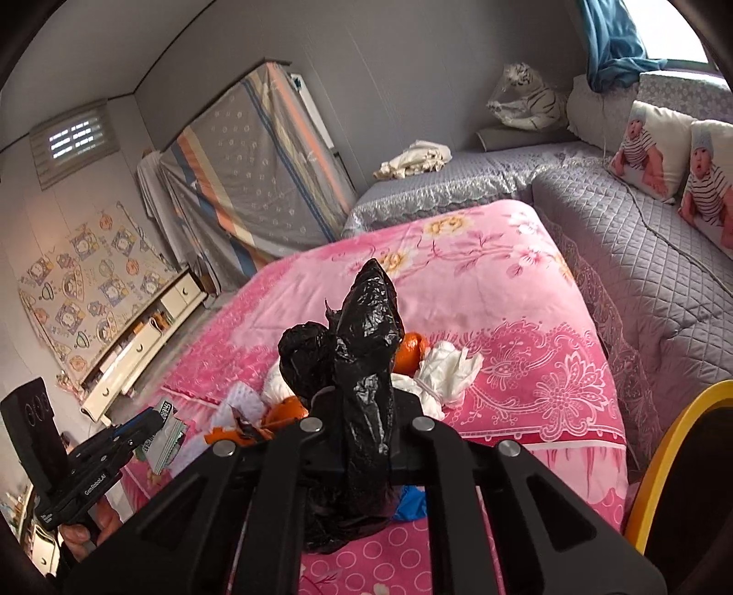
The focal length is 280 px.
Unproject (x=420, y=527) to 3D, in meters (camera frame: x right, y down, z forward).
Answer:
(0.037, 0.155, 0.140)

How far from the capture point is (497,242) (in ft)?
1.284

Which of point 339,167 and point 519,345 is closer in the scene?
point 519,345

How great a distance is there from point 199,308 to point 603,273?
3256 mm

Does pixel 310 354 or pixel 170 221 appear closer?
pixel 310 354

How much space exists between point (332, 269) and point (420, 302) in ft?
0.855

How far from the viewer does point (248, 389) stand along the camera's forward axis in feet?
1.004

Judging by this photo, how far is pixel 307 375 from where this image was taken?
147mm

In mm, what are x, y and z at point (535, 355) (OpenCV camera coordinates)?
(152, 52, 218)

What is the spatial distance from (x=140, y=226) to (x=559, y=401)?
344.8 centimetres

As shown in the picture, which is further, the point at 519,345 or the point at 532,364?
the point at 519,345

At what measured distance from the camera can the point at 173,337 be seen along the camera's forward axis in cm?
238.6

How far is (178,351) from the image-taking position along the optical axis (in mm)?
2117

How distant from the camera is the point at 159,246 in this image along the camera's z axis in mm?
2479

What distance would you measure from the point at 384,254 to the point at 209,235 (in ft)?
7.980

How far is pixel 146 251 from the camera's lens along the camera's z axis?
7.596 ft

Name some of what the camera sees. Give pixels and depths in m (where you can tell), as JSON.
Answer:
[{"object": "black bag", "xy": [358, 348], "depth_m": 0.096}, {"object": "yellow bin", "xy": [674, 453]}]

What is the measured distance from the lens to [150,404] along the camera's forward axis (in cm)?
40.3
